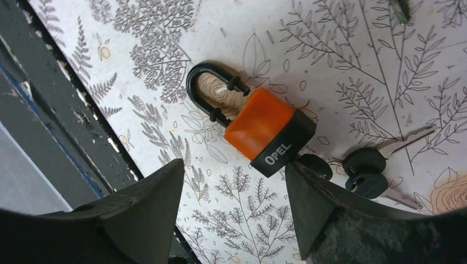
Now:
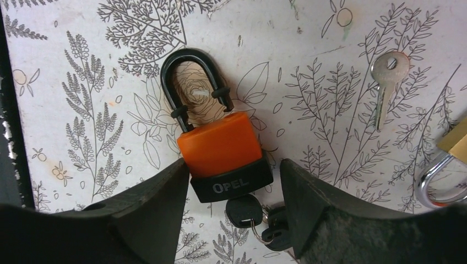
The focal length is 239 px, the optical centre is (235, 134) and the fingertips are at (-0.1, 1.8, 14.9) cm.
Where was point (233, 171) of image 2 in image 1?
[273, 141]
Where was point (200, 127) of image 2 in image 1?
[235, 118]
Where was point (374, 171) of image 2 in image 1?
[437, 69]
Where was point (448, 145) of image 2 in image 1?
out of view
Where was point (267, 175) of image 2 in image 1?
[305, 129]
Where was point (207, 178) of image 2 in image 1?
[258, 156]
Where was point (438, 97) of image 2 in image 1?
out of view
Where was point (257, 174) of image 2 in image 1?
[294, 134]
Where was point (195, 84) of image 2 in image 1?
[213, 85]
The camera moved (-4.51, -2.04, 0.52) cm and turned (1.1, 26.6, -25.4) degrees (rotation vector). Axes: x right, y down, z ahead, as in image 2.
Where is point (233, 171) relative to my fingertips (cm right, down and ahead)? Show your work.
Match in image 1: (273, 141)
Lens distortion: small
Without the rotation = (273, 141) rotated by (-1.1, -26.6, 25.4) degrees = (155, 137)
Shift in x = 155 - 233 = -78 px
Pixels from centre = 155 - 235 = -80 px
Depth = (focal length · move right - pixels from centre · move ahead) / shift = (239 · (-4.51) - (-80) · 0.52) / (-78) = (-1077.89 - (-41.6)) / (-78) = -1036.29 / (-78) = 13.3 cm
Right of the camera = (x - centre x) · depth / focal length = (233 - 235) · 13.3 / 239 = -0.1 cm
Down from the camera = (y - centre y) · depth / focal length = (171 - 134) · 13.3 / 239 = 2.1 cm
From the fingertips = (right, down, depth) - fingertips = (-0.1, 2.1, 13.3) - (-0.1, 1.8, 14.9) = (0.0, 0.3, -1.6) cm
Between the fingers? maybe
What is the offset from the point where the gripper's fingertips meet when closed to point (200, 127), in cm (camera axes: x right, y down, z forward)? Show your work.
Match in image 1: (235, 118)
Lens distortion: small
Without the rotation = (235, 118) rotated by (-1.1, -26.6, 25.4) degrees = (127, 96)
Shift in x = 127 - 200 = -73 px
Pixels from centre = 127 - 235 = -108 px
Depth = (focal length · move right - pixels from centre · move ahead) / shift = (239 · (-4.51) - (-108) · 0.52) / (-73) = (-1077.89 - (-56.16)) / (-73) = -1021.73 / (-73) = 14.0 cm
Right of the camera = (x - centre x) · depth / focal length = (200 - 235) · 14.0 / 239 = -2.1 cm
Down from the camera = (y - centre y) · depth / focal length = (127 - 134) · 14.0 / 239 = -0.4 cm
From the fingertips = (right, down, depth) - fingertips = (-2.1, -0.4, 14.0) - (-0.1, 1.8, 14.9) = (-2.0, -2.2, -0.9) cm
Between the fingers? no
